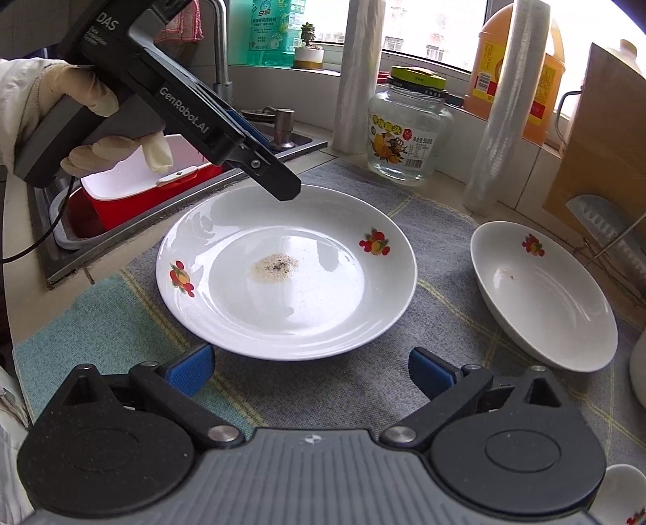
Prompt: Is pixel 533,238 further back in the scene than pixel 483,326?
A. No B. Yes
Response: B

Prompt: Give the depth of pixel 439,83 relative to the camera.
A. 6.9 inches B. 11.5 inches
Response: B

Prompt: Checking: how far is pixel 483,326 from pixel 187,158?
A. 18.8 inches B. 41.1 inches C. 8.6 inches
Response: A

